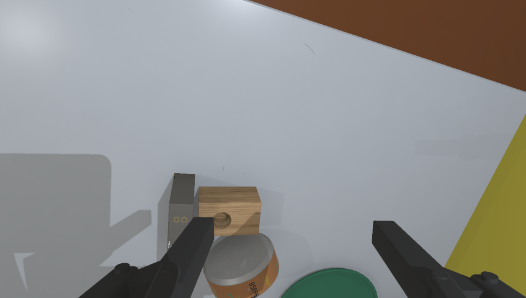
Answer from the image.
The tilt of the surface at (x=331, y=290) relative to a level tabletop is 0°.
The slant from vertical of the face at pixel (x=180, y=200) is 0°.
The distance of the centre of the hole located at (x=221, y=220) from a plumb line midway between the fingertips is 11.4 centimetres.
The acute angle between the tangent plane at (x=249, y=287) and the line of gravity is 83°.
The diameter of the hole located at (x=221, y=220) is 2.1 centimetres.
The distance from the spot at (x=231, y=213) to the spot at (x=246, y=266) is 5.9 centimetres.
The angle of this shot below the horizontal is 67°.
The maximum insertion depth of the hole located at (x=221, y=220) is 2.0 centimetres.
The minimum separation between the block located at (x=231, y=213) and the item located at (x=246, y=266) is 1.3 centimetres.
